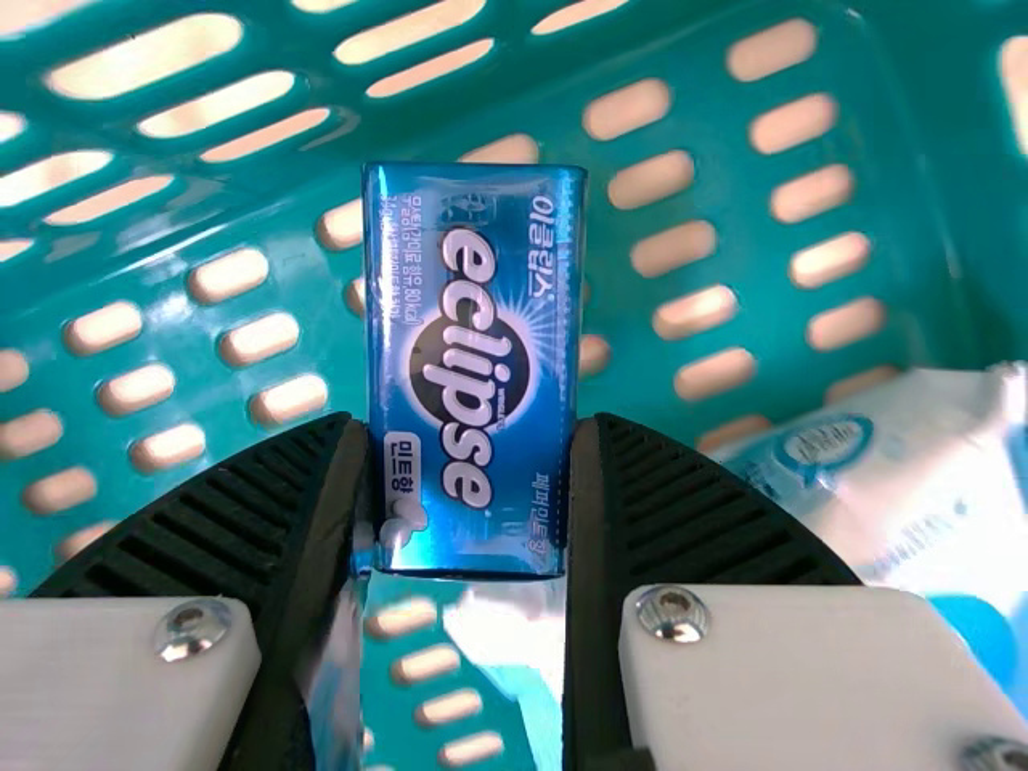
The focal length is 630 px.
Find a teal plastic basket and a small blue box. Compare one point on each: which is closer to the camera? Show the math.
Teal plastic basket: at (897, 95), depth: about 15.3 cm
Small blue box: at (473, 248), depth: about 10.9 cm
Depths: 10.9 < 15.3
Closer: small blue box
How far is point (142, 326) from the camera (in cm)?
16.5
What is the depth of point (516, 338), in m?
0.112
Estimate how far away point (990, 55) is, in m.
0.129
